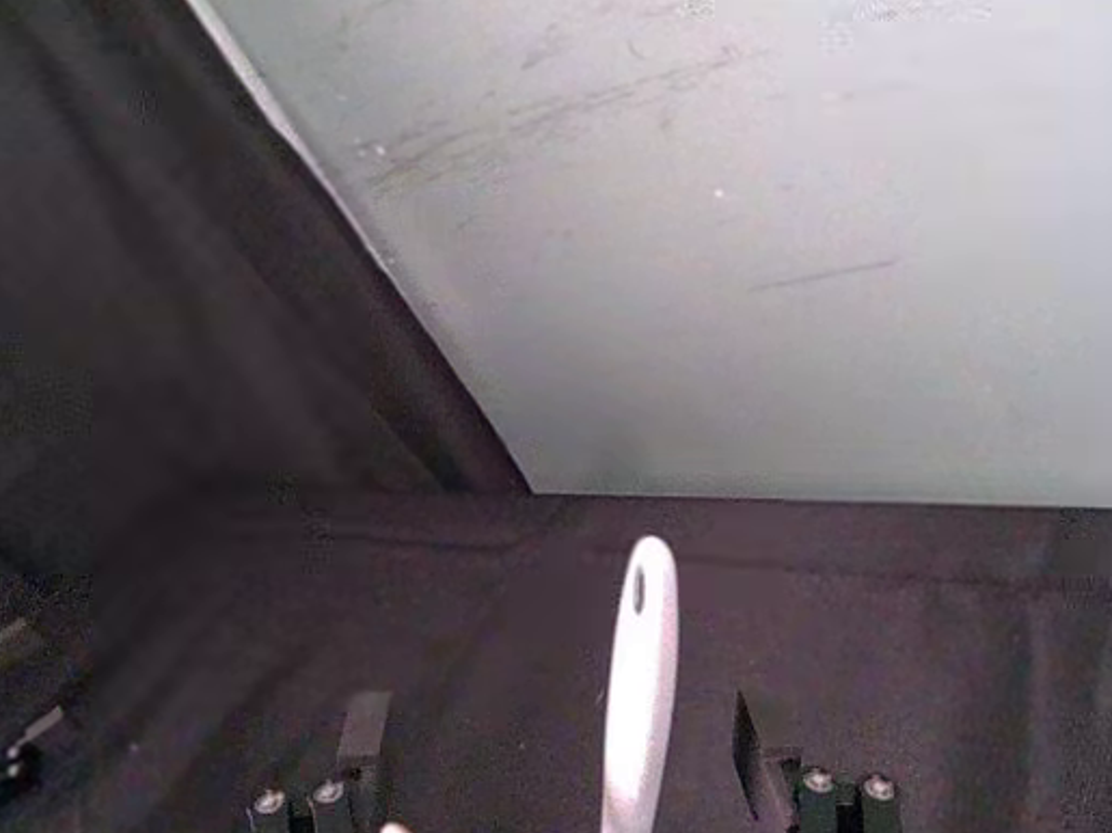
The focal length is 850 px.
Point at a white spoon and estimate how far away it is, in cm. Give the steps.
Location: (638, 713)
Edges: (605, 709), (671, 716)
Size in pixels = √((671 - 605)² + (716 - 709)²) = 66 px
Actual size ≈ 1.4 cm
Depth = focal length · actual size / size in pixels = 850 · 1.4 / 66 = 18.0 cm
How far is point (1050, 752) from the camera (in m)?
0.270
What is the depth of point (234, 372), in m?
0.924
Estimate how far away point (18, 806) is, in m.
0.562
